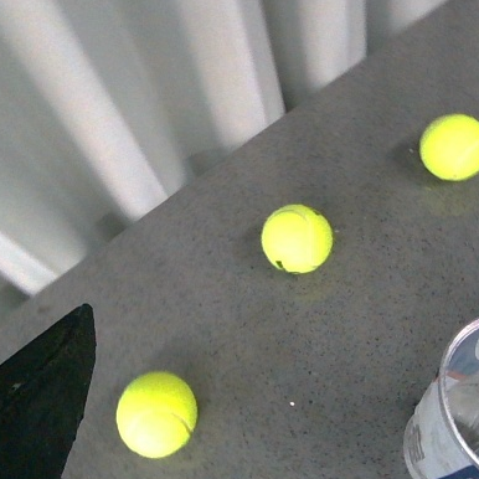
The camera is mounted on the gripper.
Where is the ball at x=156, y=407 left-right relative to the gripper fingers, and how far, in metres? 0.081 left
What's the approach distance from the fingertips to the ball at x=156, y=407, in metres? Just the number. 0.194
